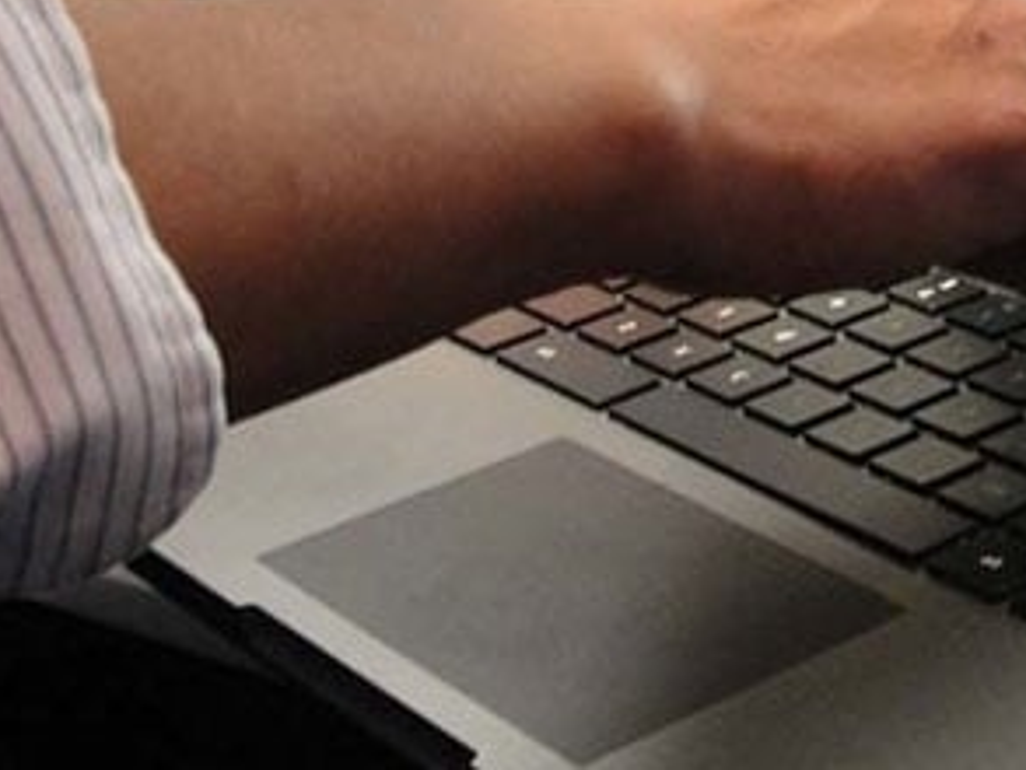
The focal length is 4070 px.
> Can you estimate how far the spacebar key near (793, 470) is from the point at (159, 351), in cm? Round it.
around 18 cm
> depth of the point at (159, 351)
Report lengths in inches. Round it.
around 24 in
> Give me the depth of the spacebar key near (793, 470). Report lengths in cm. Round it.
around 78 cm
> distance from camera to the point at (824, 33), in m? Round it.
around 0.75 m
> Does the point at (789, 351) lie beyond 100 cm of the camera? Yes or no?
no
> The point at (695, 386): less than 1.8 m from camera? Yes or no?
yes
